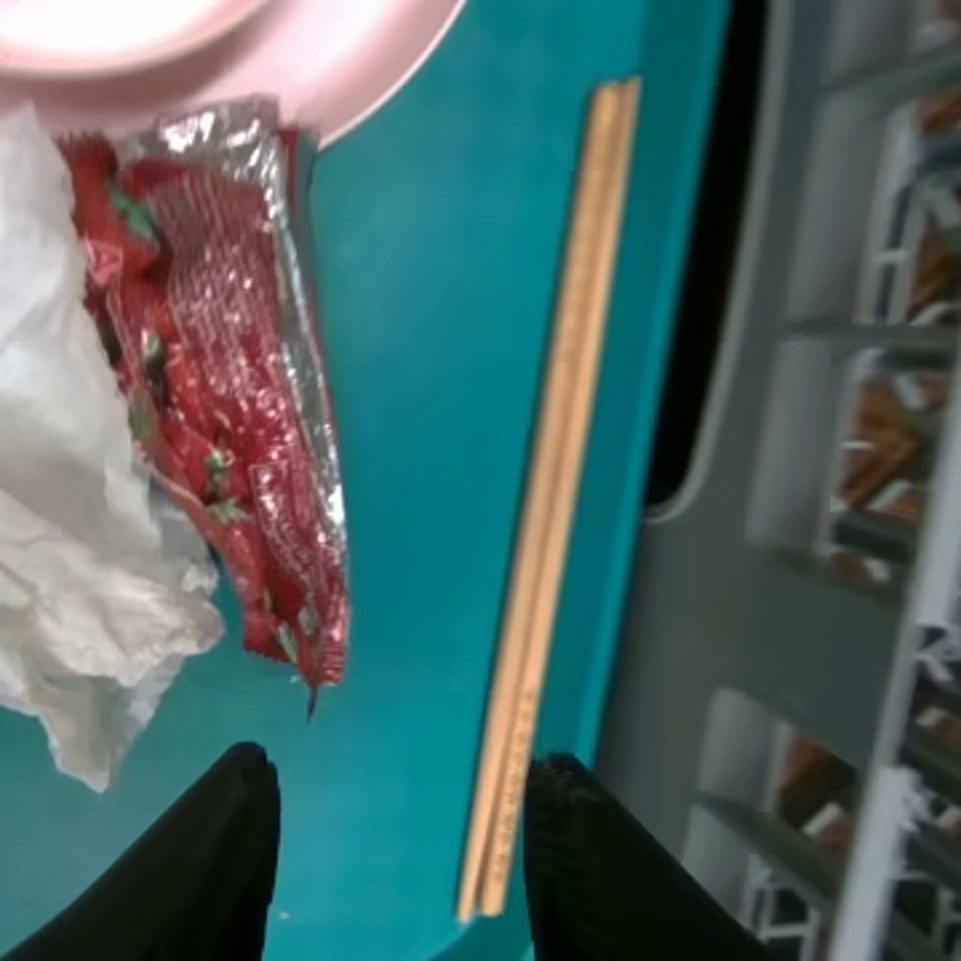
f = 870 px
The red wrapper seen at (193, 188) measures 4.2 cm across.
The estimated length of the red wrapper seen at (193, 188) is 13.1 cm.
